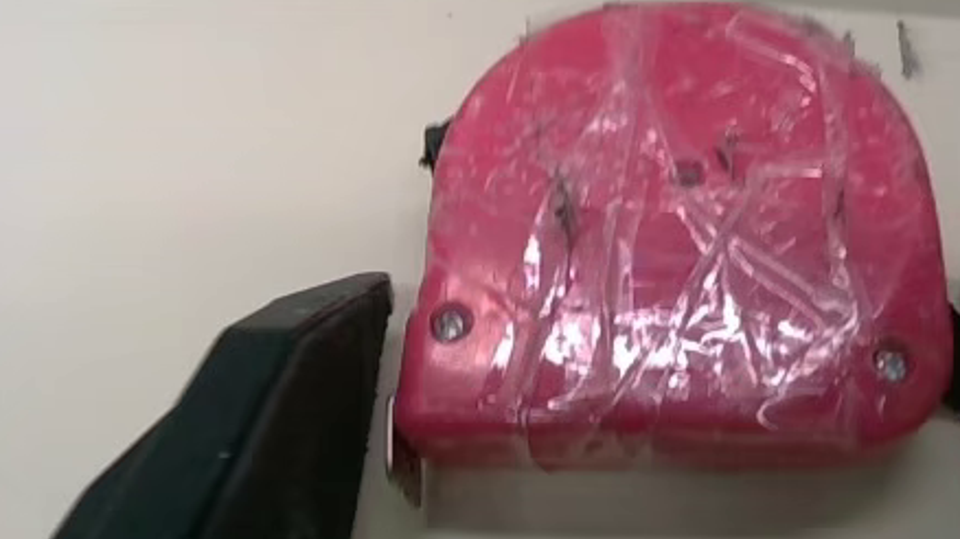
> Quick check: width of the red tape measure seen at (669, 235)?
5.3 centimeters
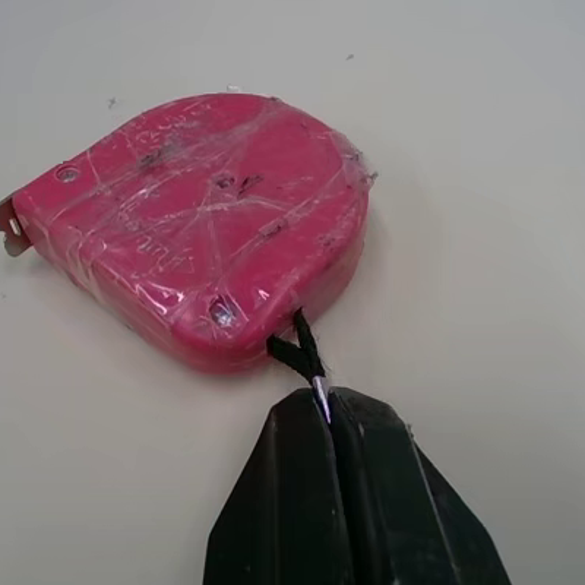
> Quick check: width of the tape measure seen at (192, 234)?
6.2 centimeters
